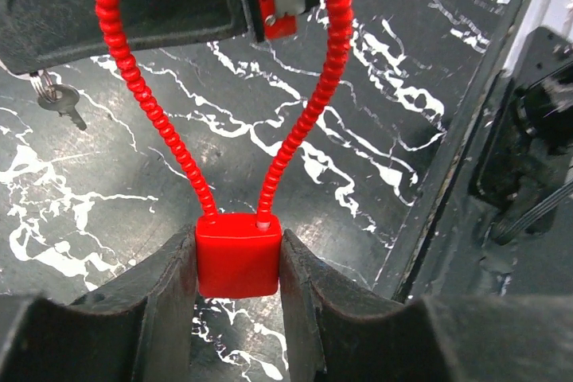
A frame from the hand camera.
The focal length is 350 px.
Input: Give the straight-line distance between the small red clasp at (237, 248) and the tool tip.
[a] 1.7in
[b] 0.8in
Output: [b]
